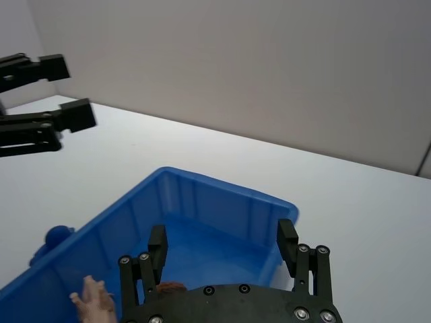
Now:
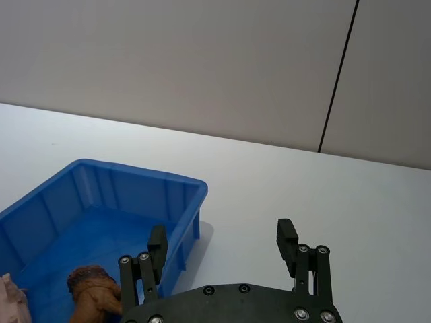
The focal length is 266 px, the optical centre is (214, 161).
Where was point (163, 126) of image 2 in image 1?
[237, 133]
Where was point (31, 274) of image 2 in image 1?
[116, 278]
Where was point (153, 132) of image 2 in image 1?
[227, 140]
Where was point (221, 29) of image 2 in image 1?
[313, 35]
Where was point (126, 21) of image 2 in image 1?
[212, 26]
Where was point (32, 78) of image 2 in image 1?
[118, 80]
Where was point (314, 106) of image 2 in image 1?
[417, 124]
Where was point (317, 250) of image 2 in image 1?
on the gripper
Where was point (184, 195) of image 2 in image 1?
[270, 216]
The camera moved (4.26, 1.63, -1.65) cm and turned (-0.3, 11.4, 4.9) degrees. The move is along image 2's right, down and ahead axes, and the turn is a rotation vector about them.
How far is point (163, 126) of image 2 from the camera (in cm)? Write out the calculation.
Same point in image 1: (237, 133)
Lens distortion: small
With the camera's turn undone = (237, 133) rotated by (0.3, -11.4, -4.9) degrees = (181, 132)
Shift in x = 181 - 163 = 18 px
Pixels from centre = 181 - 214 = -33 px
Depth = (focal length * move right - pixels from centre * move ahead) / shift = (266 * 4.26 - (-33) * (-1.65)) / 18 = (1133.16 - 54.45) / 18 = 1078.71 / 18 = 59.9 cm
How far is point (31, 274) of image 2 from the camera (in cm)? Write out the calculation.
Same point in image 1: (116, 278)
Lens distortion: small
With the camera's turn undone = (116, 278) rotated by (0.3, -11.4, -4.9) degrees = (63, 299)
Shift in x = 63 - 31 = 32 px
Pixels from centre = 63 - 214 = -151 px
Depth = (focal length * move right - pixels from centre * move ahead) / shift = (266 * 4.26 - (-151) * (-1.65)) / 32 = (1133.16 - 249.15) / 32 = 884.01 / 32 = 27.6 cm
